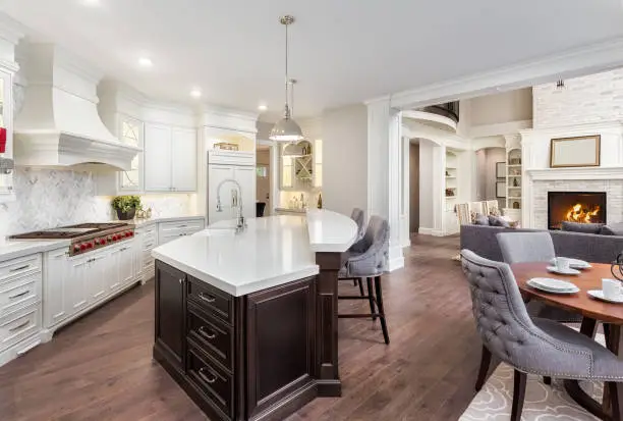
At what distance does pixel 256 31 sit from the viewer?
3.29 m

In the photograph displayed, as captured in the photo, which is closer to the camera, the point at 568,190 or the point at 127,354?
the point at 127,354

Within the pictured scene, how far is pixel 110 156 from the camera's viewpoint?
4.22 m

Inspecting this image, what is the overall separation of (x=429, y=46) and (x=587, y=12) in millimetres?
1301

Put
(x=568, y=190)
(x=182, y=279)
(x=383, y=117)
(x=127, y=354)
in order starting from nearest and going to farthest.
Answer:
(x=182, y=279)
(x=127, y=354)
(x=383, y=117)
(x=568, y=190)

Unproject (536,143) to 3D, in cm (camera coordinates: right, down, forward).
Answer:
(542, -162, 846)

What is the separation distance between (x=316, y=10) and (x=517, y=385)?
2.99m

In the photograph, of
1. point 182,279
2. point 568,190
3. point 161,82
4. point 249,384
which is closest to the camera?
point 249,384

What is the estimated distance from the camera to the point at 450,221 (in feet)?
32.9

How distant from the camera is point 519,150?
9.49 metres

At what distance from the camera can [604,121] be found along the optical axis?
24.6 ft

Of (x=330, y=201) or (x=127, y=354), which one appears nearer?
(x=127, y=354)

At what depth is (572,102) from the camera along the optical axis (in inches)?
312

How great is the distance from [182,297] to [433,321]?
251 centimetres

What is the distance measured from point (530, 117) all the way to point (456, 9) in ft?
25.3

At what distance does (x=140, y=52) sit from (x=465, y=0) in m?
3.20

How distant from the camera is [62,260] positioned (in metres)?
3.36

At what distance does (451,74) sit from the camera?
178 inches

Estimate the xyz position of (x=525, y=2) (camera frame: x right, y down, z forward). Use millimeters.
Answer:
(1710, -1658, 2809)

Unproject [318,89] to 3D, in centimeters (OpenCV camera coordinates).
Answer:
(10, -178, 516)

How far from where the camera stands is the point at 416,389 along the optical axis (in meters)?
2.37

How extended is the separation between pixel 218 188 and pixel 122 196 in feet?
5.31

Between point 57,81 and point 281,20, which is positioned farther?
point 57,81
